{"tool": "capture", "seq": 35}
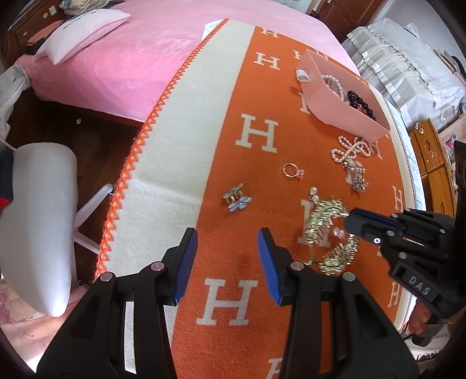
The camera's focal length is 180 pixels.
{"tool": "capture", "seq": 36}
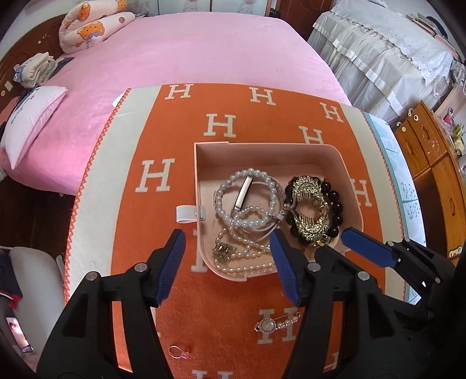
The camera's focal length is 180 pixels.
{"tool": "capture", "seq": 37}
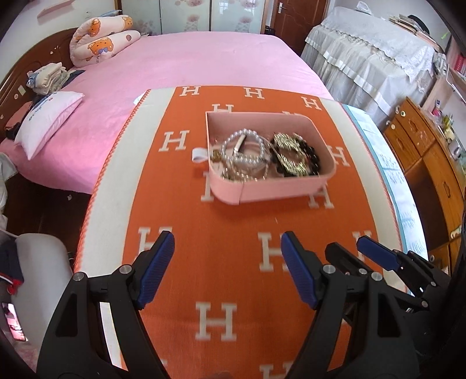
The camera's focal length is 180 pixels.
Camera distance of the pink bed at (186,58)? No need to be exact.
81 cm.
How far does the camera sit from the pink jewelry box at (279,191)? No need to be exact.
22 cm.
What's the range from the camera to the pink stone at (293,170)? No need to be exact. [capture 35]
18 cm.
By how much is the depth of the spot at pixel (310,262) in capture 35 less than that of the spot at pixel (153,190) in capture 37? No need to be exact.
8 cm.
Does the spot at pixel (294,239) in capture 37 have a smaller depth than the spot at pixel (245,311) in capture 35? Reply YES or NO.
YES.
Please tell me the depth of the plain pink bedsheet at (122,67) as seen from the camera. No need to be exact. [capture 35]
39 cm.
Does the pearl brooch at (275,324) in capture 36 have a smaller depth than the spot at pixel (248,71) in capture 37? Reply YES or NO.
YES.
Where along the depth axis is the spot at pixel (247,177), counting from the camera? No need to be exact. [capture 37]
24 cm.
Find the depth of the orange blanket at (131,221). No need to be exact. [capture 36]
18 cm.
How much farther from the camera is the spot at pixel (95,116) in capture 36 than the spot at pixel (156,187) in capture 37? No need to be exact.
18 cm.
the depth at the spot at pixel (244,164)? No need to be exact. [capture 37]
24 cm.
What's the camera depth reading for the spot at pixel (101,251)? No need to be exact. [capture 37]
18 cm.
